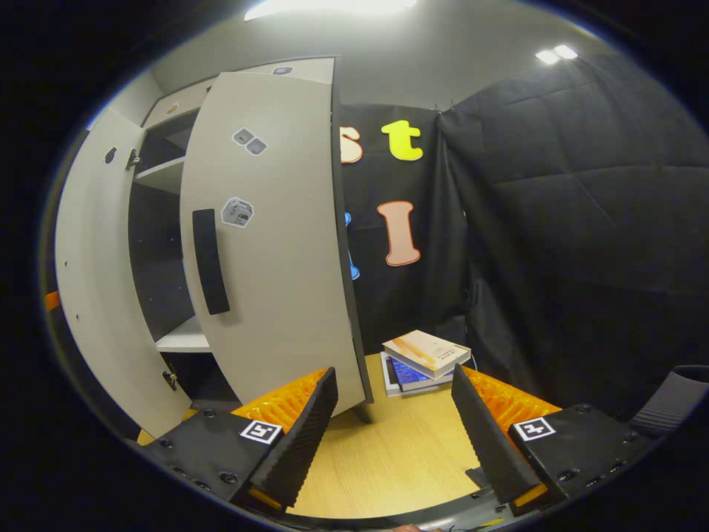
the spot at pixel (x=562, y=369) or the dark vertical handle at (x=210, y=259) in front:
the dark vertical handle at (x=210, y=259)
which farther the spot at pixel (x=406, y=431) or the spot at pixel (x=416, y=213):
the spot at pixel (x=416, y=213)
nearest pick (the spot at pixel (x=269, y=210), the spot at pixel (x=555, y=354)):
the spot at pixel (x=269, y=210)
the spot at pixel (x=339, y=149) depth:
14.8 in
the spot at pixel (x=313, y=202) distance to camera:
14.7 in
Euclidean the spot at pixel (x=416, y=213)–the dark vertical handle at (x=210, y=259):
34.0 in
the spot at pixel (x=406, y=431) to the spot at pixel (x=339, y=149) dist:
27.9 in
